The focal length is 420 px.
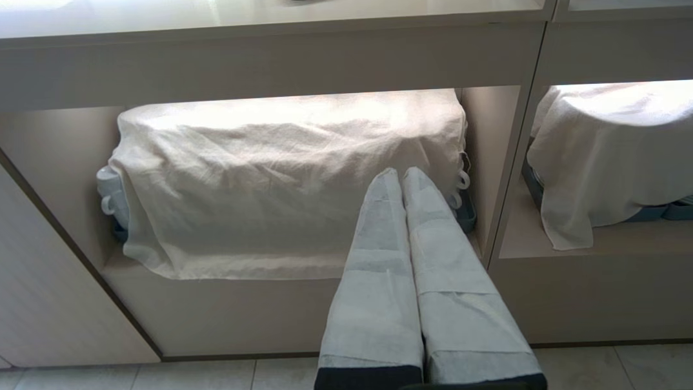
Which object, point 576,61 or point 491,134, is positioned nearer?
point 576,61

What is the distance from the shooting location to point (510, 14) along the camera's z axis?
0.516 m

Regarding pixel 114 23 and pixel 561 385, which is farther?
pixel 561 385

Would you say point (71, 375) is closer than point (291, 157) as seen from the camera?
No

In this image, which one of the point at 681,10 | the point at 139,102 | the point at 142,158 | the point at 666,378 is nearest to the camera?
the point at 681,10

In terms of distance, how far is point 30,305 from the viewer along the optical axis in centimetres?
95.7

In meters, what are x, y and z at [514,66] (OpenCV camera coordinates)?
(0.233, -0.177, 0.569)

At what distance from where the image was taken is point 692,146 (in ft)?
2.500

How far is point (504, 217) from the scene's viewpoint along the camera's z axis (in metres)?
0.769

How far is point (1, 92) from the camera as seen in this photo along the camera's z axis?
0.613m

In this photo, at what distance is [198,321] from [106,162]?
419 millimetres

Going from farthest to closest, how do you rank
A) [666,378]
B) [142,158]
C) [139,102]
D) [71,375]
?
[71,375] → [666,378] → [142,158] → [139,102]

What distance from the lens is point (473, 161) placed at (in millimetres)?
854

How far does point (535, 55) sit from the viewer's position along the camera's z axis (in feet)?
1.829

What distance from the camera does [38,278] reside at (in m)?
0.886

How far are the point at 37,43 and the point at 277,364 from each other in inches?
35.56

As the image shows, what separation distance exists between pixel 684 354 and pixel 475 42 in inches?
43.21

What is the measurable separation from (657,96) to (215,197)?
902 mm

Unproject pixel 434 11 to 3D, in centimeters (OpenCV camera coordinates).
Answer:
(11.2, -23.1, 52.4)

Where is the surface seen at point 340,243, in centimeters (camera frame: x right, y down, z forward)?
(-1.1, 10.2, 87.7)

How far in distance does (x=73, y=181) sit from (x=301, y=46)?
57.1cm

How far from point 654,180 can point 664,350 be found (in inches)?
22.67

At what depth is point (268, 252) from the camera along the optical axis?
0.896 meters
